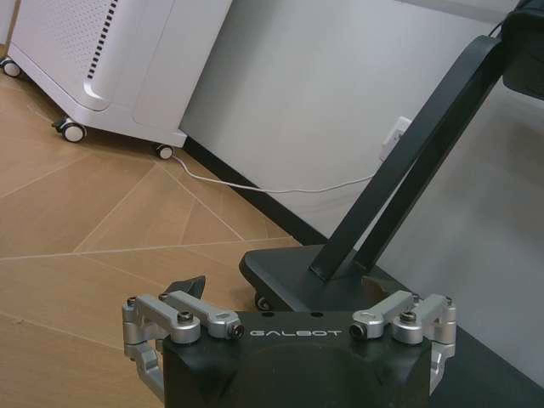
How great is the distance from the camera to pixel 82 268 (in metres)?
0.465

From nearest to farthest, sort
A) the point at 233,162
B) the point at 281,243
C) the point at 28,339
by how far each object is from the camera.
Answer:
1. the point at 28,339
2. the point at 281,243
3. the point at 233,162

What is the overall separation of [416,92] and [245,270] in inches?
24.87

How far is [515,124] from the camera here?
0.710m

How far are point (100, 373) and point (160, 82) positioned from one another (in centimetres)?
75.9

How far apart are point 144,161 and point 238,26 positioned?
0.597 meters

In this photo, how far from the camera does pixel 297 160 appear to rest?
1009 millimetres

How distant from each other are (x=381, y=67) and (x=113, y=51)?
0.667m

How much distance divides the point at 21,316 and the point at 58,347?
55 millimetres

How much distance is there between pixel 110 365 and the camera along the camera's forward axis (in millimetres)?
355

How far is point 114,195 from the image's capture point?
0.696 meters

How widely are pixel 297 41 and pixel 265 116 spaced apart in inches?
9.69

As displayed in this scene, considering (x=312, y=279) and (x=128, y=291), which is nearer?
(x=128, y=291)

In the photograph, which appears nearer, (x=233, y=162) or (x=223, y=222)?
(x=223, y=222)

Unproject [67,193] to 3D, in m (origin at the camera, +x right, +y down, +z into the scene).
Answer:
(-0.372, -0.025, 0.616)

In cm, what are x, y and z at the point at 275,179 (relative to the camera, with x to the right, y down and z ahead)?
(2.5, -8.5, 105.4)

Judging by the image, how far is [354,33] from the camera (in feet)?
3.027

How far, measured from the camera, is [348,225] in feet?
1.932

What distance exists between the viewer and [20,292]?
38.1cm

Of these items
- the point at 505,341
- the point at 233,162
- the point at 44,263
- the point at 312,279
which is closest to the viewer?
the point at 44,263

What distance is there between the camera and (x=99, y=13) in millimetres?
763

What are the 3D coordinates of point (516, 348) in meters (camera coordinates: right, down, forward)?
(0.523, 0.299, 0.697)

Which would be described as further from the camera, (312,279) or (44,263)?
(312,279)
